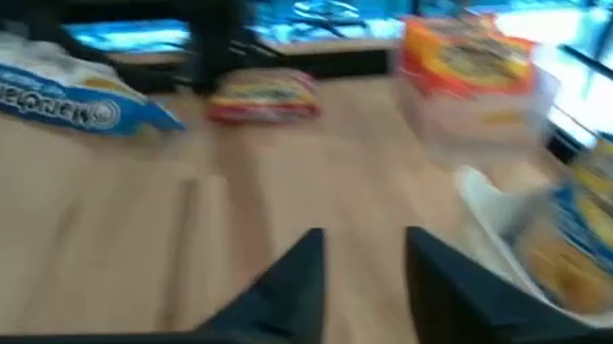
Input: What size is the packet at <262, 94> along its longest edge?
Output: 12.4 cm
